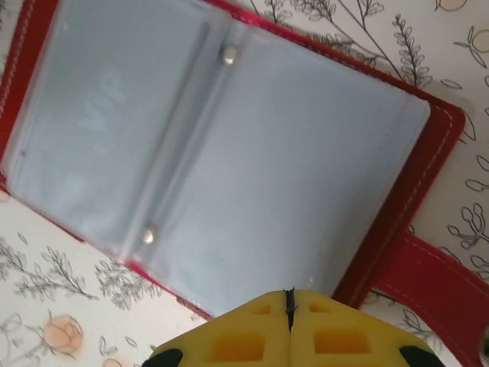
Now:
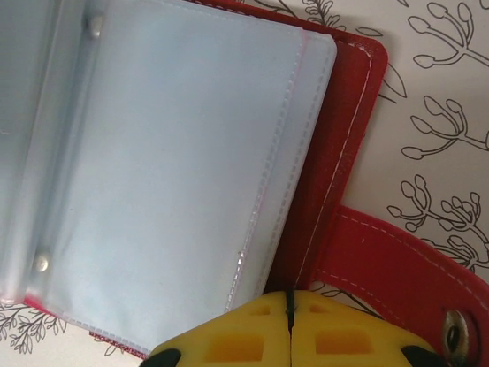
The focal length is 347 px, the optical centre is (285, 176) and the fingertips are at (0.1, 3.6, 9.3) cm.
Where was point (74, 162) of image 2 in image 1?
[193, 161]
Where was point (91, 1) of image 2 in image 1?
[228, 34]
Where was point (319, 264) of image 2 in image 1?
[381, 276]
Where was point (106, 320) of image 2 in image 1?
[198, 292]
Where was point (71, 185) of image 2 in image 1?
[186, 178]
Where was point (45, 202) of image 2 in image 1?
[161, 189]
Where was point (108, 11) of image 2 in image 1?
[244, 47]
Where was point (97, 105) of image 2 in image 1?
[221, 119]
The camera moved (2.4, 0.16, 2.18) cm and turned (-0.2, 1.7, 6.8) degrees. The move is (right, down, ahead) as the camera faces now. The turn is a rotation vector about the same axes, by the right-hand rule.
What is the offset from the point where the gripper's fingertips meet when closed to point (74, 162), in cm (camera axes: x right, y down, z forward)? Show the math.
Match in image 1: (193, 161)
Lens distortion: small
With the camera's turn undone = (193, 161) rotated by (0.2, -1.7, -6.8) degrees = (181, 171)
Shift in x = 181 − 74 = 107 px
Pixels from centre = 181 − 285 = -104 px
Depth = (focal length × move right − pixels from centre × move ahead) ÷ shift = (347 × 2.4 − (-104) × 2.18) ÷ 107 = (832.8 − (-226.72)) ÷ 107 = 1059.52 ÷ 107 = 9.9 cm
Right of the camera = (x − centre x) × depth ÷ focal length = (74 − 285) × 9.9 ÷ 347 = -6.0 cm
Down from the camera = (y − centre y) × depth ÷ focal length = (162 − 176) × 9.9 ÷ 347 = -0.4 cm
Offset = (right, down, depth) − fingertips = (-6.0, -0.4, 9.9) − (0.1, 3.6, 9.3) = (-6.1, -4.0, 0.6) cm
Between the fingers? no
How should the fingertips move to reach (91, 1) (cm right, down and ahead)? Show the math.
Match in image 1: (228, 34)
Lens distortion: small
With the camera's turn undone = (228, 34) rotated by (0.2, -1.7, -6.8) degrees = (201, 40)
Shift in x = 201 − 91 = 110 px
Pixels from centre = 201 − 285 = -84 px
Depth = (focal length × move right − pixels from centre × move ahead) ÷ shift = (347 × 2.4 − (-84) × 2.18) ÷ 110 = (832.8 − (-183.12)) ÷ 110 = 1015.92 ÷ 110 = 9.2 cm
Right of the camera ≈ -5.3 cm
Down from the camera ≈ -4.8 cm
Offset = (right, down, depth) − fingertips = (-5.3, -4.8, 9.2) − (0.1, 3.6, 9.3) = (-5.4, -8.4, -0.1) cm
Between the fingers? no
